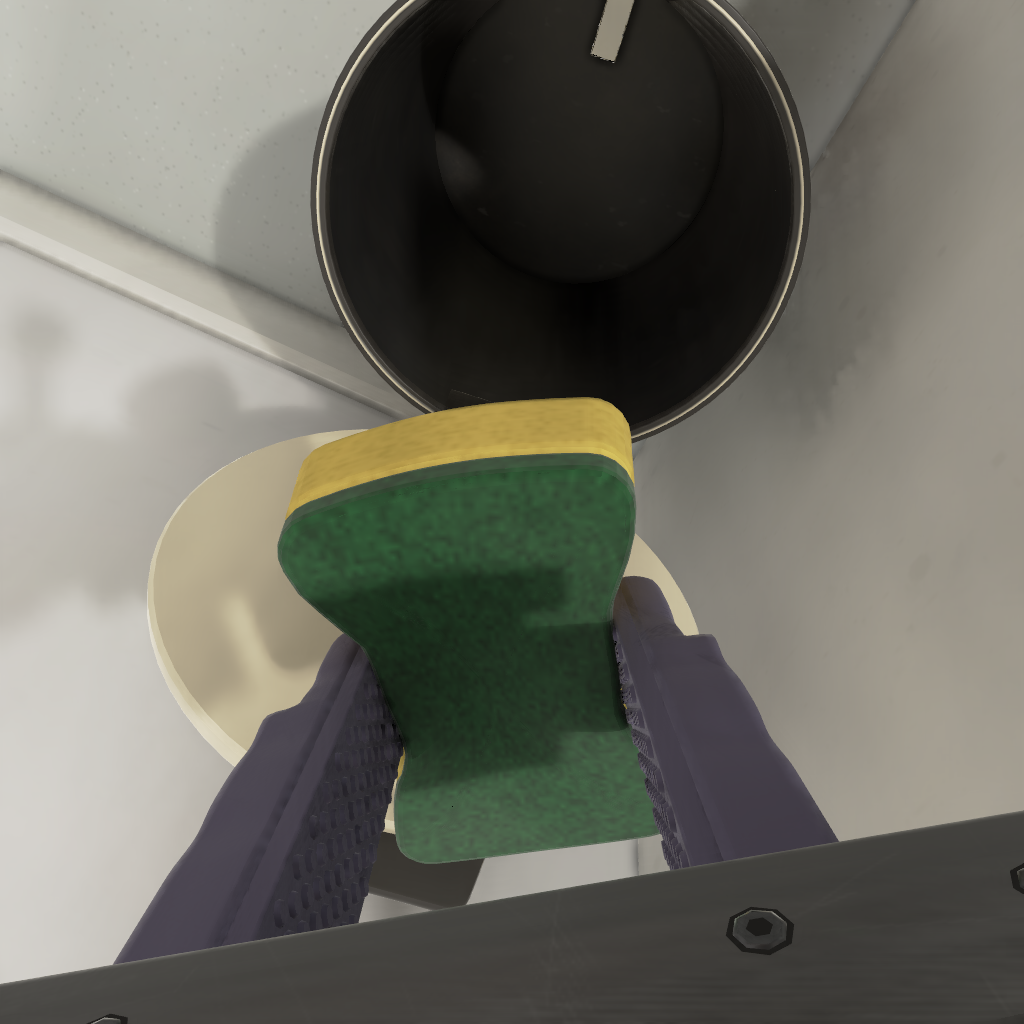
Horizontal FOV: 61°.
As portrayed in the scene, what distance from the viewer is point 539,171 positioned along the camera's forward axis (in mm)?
716

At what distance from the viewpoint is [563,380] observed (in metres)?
0.570

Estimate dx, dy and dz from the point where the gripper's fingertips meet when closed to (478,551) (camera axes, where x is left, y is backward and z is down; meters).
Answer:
(0.004, 0.035, -0.024)

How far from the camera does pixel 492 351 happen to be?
590 millimetres

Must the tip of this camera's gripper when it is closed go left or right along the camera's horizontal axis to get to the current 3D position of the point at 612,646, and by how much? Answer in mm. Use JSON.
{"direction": "right", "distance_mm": 20}

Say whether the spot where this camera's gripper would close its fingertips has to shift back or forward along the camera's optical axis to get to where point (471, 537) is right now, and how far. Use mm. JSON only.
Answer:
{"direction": "back", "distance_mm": 36}

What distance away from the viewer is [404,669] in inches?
6.32

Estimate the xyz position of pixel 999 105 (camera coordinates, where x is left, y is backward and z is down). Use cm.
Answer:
(-25.8, -45.6, -21.5)

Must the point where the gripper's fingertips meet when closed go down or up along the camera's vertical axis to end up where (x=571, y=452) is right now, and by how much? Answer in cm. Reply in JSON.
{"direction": "up", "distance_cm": 4.1}

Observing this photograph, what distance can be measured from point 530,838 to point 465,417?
0.095m

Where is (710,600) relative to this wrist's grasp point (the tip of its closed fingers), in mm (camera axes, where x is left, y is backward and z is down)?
(-127, -359, 25)

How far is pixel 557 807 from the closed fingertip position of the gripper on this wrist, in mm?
35

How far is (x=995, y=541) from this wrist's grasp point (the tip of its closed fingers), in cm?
22.6

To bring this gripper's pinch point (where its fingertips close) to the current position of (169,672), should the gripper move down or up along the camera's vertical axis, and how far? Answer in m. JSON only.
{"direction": "down", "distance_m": 0.028}

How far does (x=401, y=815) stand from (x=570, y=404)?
94mm

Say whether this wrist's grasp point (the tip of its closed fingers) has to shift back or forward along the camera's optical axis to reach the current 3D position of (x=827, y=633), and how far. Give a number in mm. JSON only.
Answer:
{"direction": "forward", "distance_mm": 215}

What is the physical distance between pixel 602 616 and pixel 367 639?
0.043m

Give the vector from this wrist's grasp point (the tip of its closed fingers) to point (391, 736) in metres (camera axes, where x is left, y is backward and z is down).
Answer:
(0.021, 0.018, 0.013)

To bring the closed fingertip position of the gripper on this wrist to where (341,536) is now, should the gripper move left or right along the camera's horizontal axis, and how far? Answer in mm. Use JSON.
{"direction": "left", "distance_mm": 27}

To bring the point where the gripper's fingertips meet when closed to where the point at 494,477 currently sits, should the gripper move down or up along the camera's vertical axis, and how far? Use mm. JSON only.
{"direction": "up", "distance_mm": 36}
